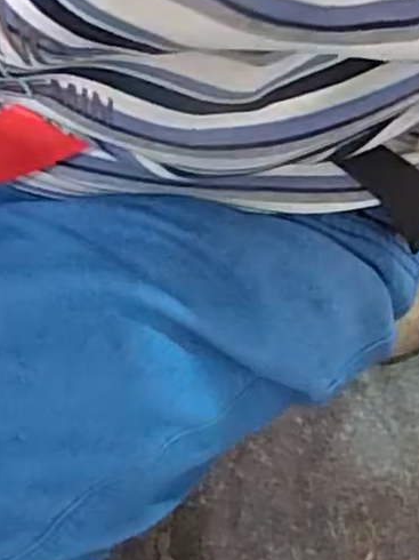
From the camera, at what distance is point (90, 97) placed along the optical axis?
0.797 feet

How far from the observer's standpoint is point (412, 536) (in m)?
0.60

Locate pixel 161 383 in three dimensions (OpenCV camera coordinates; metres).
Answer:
(-0.018, 0.039, 0.265)

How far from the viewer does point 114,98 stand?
0.784 ft

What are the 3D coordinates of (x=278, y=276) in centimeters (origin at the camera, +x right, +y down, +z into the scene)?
(2.8, 0.0, 29.8)

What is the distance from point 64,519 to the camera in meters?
0.23

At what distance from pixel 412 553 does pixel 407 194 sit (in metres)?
0.39

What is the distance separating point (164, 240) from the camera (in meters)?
0.29

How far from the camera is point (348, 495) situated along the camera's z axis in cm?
61.7

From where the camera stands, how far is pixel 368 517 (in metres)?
0.61

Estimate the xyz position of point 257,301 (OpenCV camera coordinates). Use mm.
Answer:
(19, 9, 289)

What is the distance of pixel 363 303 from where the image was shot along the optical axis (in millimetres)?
329

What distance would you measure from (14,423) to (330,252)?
16.0 cm

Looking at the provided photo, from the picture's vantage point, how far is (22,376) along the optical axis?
0.742 feet

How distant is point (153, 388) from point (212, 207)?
0.265ft
